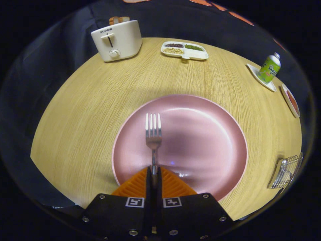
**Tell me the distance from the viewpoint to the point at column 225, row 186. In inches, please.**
4.6

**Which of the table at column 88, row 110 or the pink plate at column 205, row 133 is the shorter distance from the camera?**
pink plate

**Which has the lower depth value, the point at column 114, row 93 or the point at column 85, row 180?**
point at column 85, row 180

